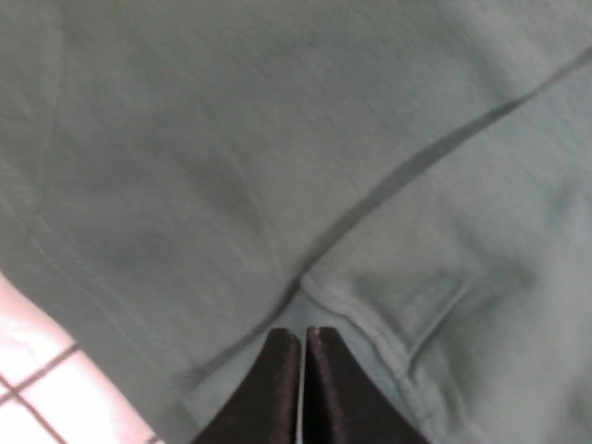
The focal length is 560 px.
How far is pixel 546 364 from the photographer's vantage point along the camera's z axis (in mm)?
171

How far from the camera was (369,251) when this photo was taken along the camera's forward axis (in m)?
0.166

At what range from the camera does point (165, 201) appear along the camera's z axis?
166 millimetres

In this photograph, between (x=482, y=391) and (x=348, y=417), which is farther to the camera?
(x=482, y=391)

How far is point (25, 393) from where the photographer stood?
18.2 cm

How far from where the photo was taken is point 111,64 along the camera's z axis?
15.5 cm

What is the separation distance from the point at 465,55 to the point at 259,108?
5.7cm

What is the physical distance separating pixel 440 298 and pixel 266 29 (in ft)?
0.306

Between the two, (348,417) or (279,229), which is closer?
(348,417)

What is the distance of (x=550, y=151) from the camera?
6.05 inches

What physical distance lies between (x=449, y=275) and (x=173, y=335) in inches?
3.47

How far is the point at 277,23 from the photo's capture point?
5.87 inches

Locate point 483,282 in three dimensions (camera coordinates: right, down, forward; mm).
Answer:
(56, 18, 168)

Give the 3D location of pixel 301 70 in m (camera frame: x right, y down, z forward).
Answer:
(0.001, -0.042, 0.154)

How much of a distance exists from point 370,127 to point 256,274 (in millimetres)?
56

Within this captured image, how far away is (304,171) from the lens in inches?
6.36

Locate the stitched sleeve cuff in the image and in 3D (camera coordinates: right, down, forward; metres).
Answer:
[349,309], at (0.016, 0.027, 0.170)
